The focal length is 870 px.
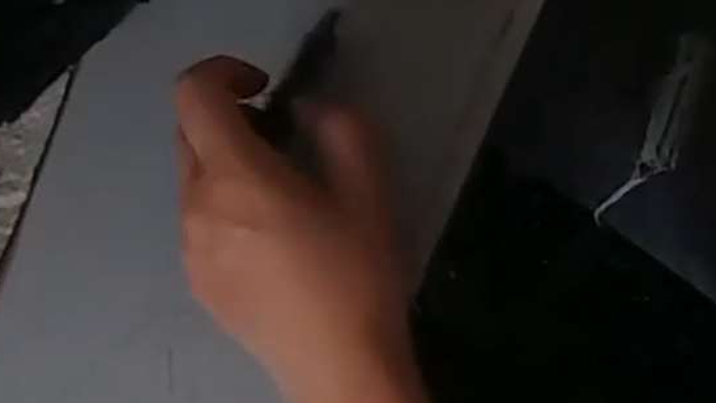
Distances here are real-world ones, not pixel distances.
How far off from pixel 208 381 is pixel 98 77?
144mm

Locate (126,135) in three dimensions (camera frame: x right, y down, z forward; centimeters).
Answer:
(-10.2, -2.9, 38.2)

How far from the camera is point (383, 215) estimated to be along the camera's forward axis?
30.3cm

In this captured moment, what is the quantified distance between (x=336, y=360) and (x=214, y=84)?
104mm

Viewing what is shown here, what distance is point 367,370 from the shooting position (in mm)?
288

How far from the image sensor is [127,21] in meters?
0.39

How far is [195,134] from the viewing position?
297mm

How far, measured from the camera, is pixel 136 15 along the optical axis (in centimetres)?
39.3

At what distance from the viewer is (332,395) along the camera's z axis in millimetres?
286

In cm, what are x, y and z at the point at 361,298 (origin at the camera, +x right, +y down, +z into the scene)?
(0.1, 3.2, 29.2)

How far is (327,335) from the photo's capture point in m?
0.29

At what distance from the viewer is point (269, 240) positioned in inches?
11.41

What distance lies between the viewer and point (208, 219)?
0.29 meters

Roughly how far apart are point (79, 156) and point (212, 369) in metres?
0.11

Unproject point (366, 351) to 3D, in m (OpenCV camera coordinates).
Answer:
(0.003, 0.049, 0.289)
